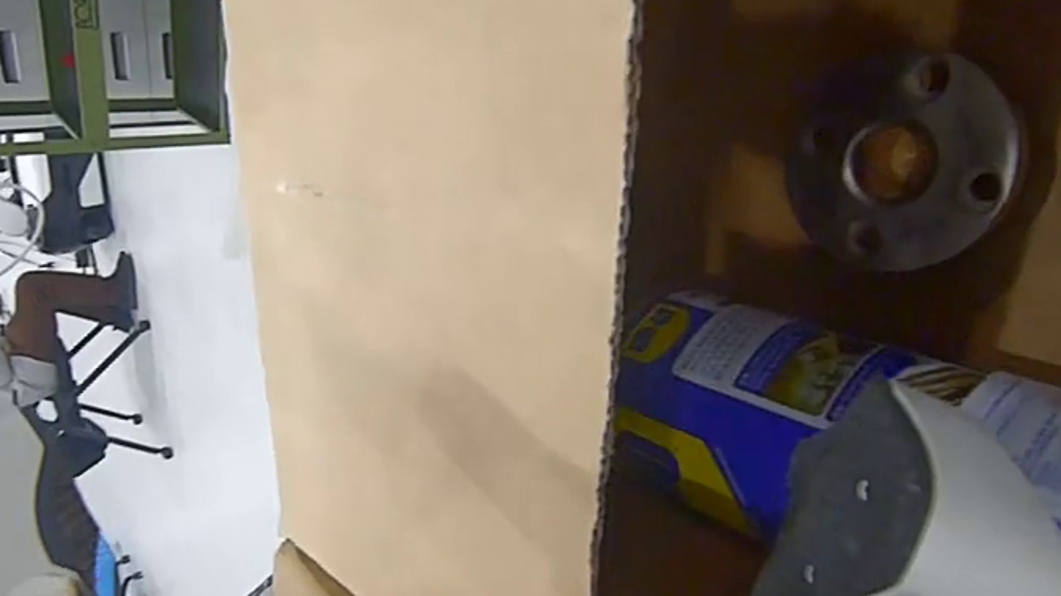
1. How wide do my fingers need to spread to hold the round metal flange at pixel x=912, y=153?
I'd say 5.5 centimetres.
